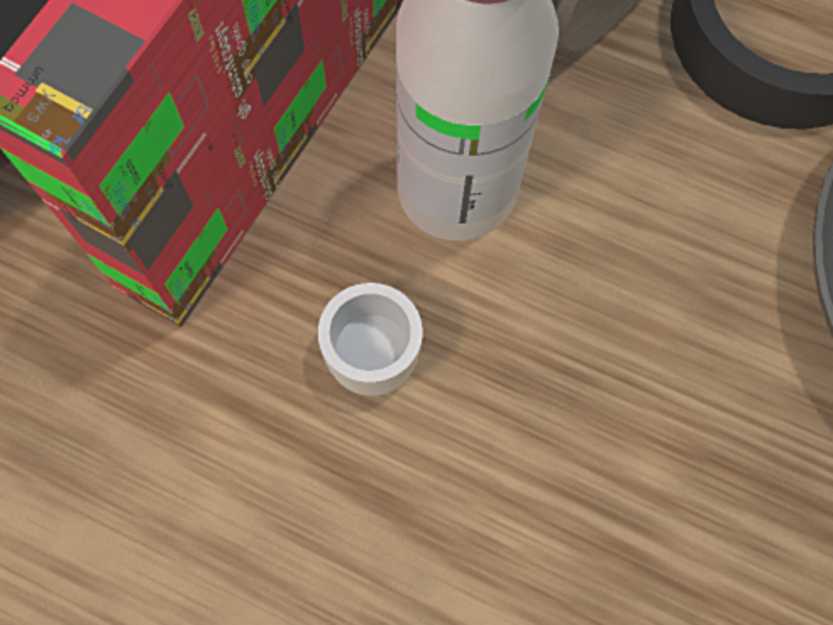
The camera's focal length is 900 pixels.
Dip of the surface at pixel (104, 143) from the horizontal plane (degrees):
90 degrees
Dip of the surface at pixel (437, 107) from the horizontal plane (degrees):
90 degrees
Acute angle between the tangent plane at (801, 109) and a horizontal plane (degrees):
90 degrees
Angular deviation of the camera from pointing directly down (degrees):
20 degrees
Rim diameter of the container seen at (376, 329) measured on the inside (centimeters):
2.8 centimetres
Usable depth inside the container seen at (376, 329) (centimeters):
2.0 centimetres
